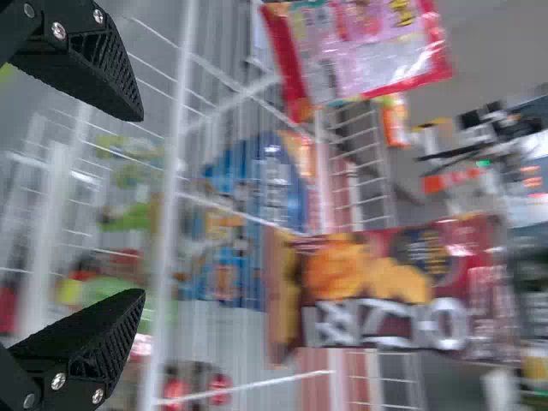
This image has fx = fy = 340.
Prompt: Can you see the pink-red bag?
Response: Yep.

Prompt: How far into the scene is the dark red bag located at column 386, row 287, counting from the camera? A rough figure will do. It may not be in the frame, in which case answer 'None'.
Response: 334 millimeters.

